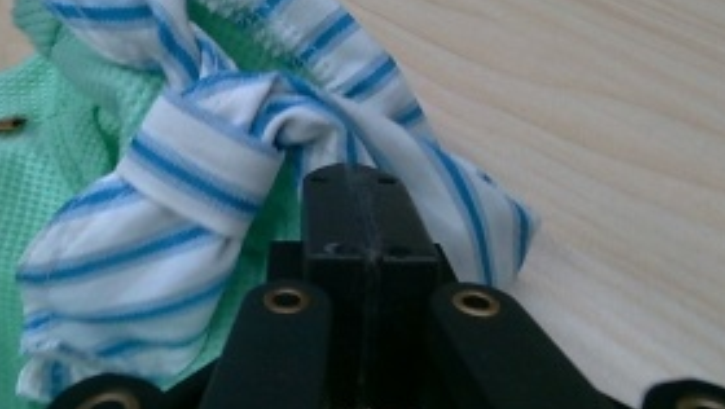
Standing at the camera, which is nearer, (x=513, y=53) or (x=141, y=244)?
(x=141, y=244)

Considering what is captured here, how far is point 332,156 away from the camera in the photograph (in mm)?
116

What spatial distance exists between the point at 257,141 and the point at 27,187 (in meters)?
0.10

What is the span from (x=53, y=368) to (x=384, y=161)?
80 mm

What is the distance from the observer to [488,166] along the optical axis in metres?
0.17

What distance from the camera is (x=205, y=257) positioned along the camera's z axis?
10.4 cm

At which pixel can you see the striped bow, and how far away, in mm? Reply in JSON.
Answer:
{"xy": [198, 169], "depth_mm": 100}

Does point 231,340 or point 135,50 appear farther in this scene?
point 135,50

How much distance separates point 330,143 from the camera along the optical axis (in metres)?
0.12

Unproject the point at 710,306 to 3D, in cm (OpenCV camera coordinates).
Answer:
(8.4, 2.5, 15.0)

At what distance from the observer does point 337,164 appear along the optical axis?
112 millimetres

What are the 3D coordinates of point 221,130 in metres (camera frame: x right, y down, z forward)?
(-0.026, -0.013, 0.100)

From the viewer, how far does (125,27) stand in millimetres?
112

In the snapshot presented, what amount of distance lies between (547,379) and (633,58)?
15.9cm

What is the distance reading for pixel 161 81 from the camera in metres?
0.12

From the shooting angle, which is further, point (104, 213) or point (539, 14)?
point (539, 14)

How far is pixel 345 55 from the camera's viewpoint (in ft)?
0.47

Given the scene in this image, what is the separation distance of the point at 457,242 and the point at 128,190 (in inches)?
2.69
